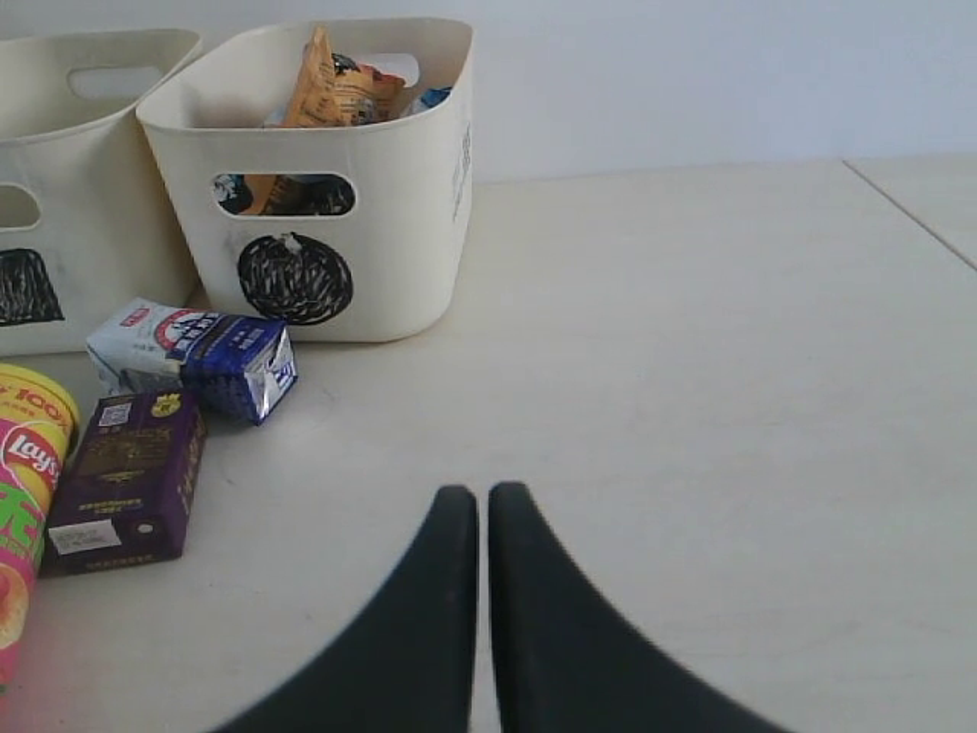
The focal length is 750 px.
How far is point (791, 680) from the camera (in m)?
0.286
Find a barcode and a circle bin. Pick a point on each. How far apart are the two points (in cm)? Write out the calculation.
Barcode: at (93, 535), depth ≈ 32.8 cm
Circle bin: at (89, 229), depth ≈ 42.6 cm
Gap across the image ≈ 15.5 cm
Depth gap = 42.6 - 32.8 = 9.8 cm
Straight-line distance = √(gap across the image² + depth gap²) = √(15.5² + 9.8²) = 18.3 cm
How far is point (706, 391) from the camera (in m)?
0.429
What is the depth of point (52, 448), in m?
0.347
